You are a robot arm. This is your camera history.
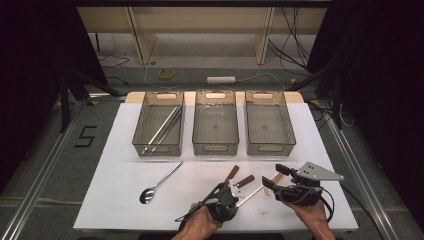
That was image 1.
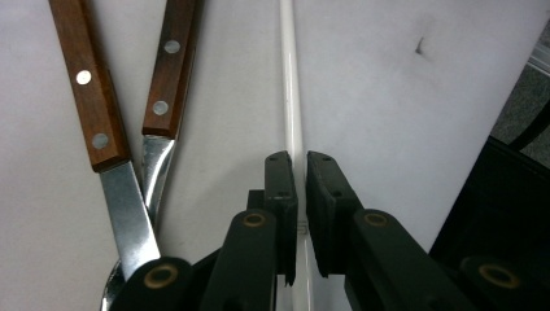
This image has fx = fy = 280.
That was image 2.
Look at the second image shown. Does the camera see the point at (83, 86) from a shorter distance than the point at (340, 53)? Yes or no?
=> yes
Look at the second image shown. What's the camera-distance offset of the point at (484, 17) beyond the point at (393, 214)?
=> 2.5 centimetres
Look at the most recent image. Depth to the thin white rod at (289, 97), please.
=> 12.2 centimetres
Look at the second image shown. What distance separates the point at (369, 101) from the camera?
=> 12.5 centimetres
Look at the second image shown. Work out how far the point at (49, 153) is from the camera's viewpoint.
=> 11.3 centimetres
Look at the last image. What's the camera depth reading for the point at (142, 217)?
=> 10.1 centimetres
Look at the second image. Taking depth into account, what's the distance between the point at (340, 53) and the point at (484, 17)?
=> 7.8 centimetres
